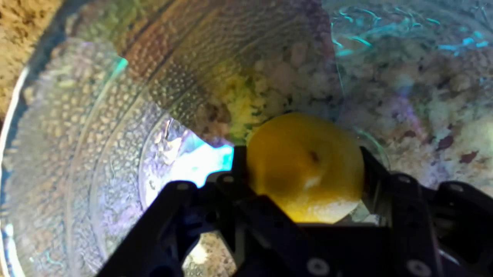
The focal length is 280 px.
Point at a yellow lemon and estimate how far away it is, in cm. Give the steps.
Location: (300, 135)
Edge pixels: (247, 166), (363, 169)
Span in the image = √((363 − 247)² + (169 − 166)²) = 116 px
Real span ≈ 5.8 cm
Distance = focal length × real span ÷ span in the image = 280 × 5.8 ÷ 116 = 14.0 cm
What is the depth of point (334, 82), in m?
0.177
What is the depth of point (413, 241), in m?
0.079
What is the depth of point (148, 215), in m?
0.098
